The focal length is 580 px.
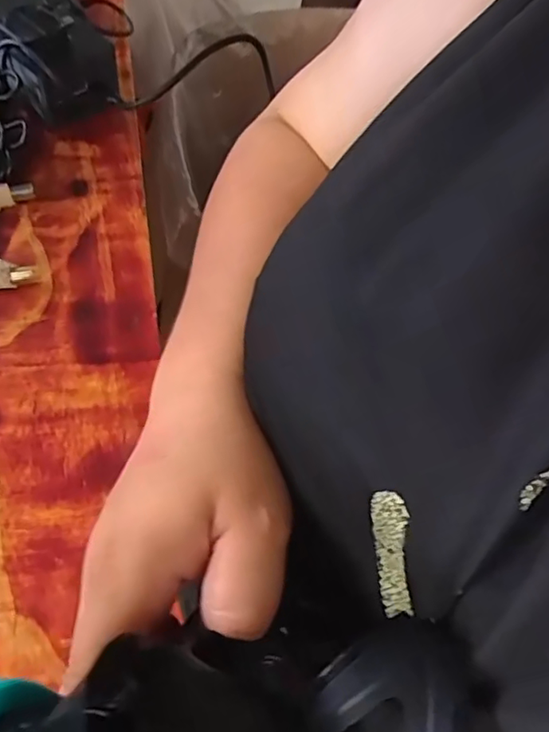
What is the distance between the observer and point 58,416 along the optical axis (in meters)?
0.320

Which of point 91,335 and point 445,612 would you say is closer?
point 445,612

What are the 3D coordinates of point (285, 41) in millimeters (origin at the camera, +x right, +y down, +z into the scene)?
(8, -464, 887)

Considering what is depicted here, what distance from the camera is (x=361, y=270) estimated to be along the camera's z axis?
0.193 meters

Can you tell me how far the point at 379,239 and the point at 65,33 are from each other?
395 mm

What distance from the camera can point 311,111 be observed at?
30.9 cm

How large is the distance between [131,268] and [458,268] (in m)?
0.268

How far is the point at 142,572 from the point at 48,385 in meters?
0.190

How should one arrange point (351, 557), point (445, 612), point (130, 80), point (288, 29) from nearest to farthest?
point (445, 612)
point (351, 557)
point (130, 80)
point (288, 29)

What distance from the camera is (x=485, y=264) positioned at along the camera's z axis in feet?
0.560

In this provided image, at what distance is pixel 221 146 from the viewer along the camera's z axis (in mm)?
937

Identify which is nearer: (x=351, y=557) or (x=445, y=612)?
(x=445, y=612)

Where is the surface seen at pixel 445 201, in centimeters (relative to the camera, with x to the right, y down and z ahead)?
(4.8, -4.7, 18.2)

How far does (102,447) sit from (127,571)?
149 mm

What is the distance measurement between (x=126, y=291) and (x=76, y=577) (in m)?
0.190

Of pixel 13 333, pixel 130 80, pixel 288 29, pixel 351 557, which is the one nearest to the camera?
pixel 351 557

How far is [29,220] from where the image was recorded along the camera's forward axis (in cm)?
40.3

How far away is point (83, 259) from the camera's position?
1.276ft

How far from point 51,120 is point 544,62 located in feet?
1.299

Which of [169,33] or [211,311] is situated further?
[169,33]

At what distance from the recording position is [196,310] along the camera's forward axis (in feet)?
0.879

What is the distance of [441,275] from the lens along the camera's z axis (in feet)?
0.576

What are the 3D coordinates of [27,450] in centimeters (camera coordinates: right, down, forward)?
(-13.9, 4.8, 30.6)
